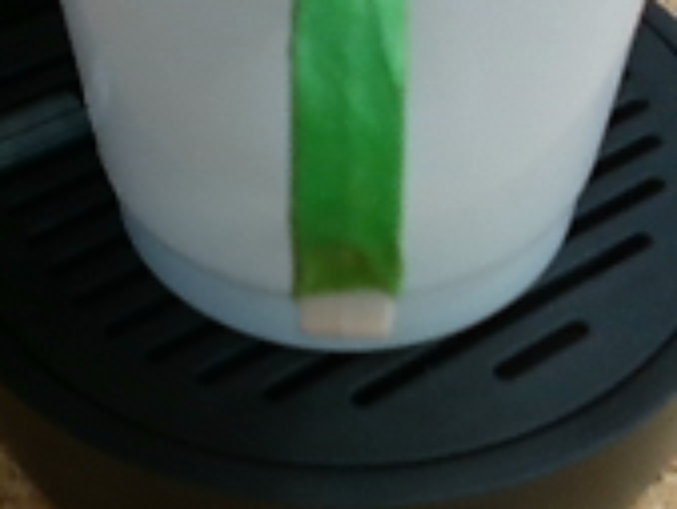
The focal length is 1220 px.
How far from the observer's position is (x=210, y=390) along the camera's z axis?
0.150 m

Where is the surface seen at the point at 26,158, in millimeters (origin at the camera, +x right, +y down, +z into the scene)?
(-45, -14, 173)

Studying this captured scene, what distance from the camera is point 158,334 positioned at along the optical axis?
0.155m

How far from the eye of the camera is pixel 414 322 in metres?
0.151

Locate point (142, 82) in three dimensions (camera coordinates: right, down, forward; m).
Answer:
(-0.020, -0.018, 0.123)

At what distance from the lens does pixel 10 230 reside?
0.538ft

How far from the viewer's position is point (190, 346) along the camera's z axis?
0.154 metres

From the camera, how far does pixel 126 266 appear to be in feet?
0.529

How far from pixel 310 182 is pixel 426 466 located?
7.0cm

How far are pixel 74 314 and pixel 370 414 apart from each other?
40 mm

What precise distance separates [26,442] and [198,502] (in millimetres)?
27

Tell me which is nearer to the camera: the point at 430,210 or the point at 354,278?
the point at 354,278

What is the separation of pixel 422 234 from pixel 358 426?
26 millimetres

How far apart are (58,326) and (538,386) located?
0.197 ft

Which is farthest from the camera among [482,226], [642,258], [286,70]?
[642,258]

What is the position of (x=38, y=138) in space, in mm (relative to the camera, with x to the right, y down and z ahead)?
(-44, -17, 176)

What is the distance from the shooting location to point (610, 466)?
0.499 ft

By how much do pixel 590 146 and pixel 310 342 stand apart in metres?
0.041

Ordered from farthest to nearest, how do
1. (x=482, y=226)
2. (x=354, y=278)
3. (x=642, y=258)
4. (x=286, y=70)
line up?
(x=642, y=258), (x=482, y=226), (x=286, y=70), (x=354, y=278)

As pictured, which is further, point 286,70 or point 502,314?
point 502,314

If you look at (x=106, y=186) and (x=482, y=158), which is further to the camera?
(x=106, y=186)

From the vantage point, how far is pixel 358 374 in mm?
152

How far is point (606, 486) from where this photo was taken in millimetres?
157
